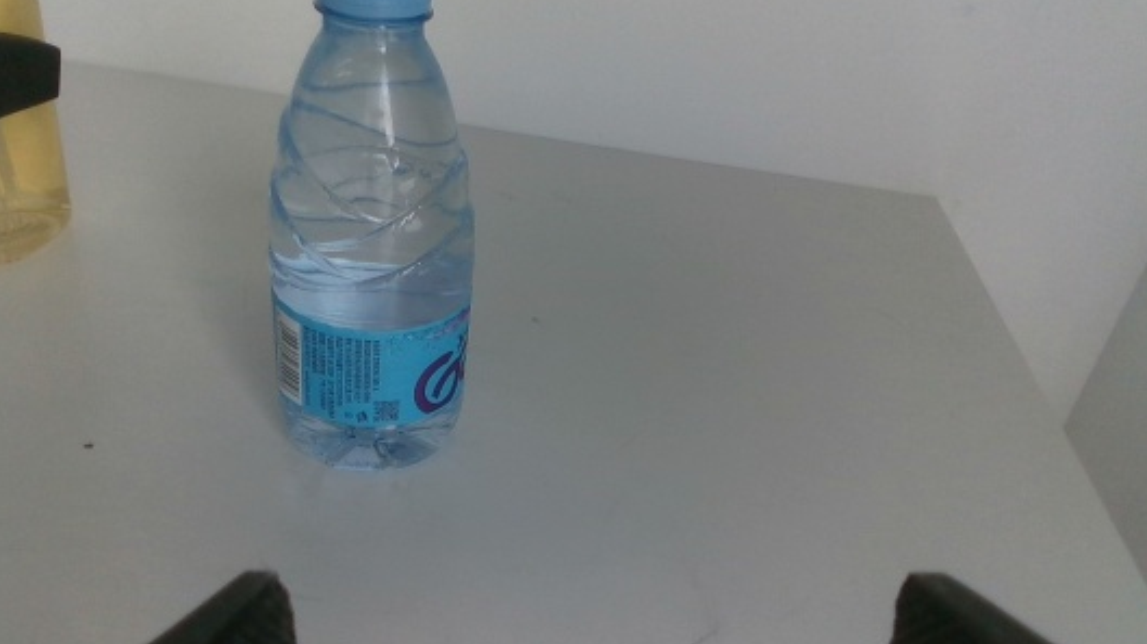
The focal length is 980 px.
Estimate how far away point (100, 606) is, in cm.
28.2
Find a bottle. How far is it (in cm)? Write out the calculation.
Position in the image: (369, 248)
Opposite edges: (272, 227), (471, 227)
Span in pixels = 471 - 272 = 199 px
Physical span ≈ 6.3 cm
Depth = focal length * physical span / span in pixels = 980 * 6.3 / 199 = 31.0 cm
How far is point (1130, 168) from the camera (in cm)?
62.5
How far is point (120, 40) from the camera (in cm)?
61.2
